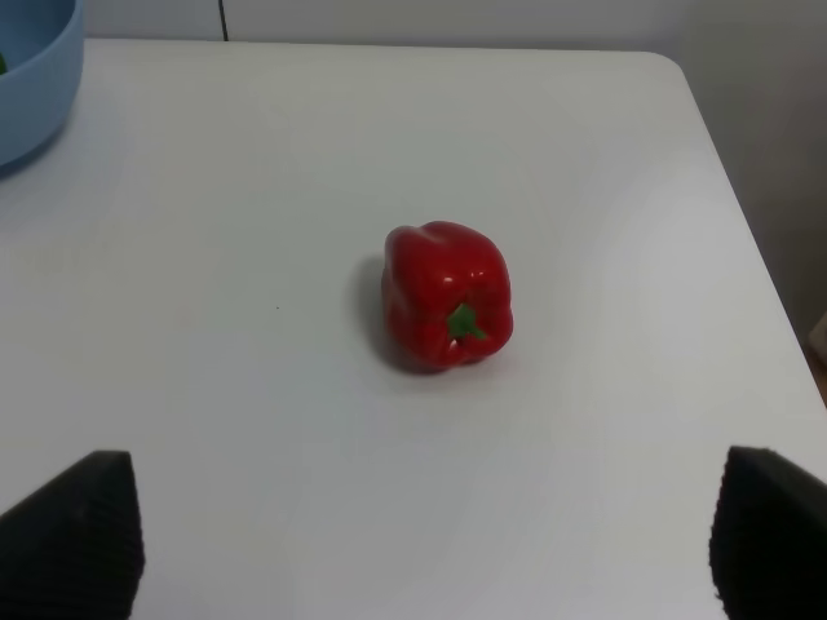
1. fingers to the bell pepper at pixel [446, 296] how far
A) 13.1 cm B) 29.6 cm C) 19.7 cm
B)
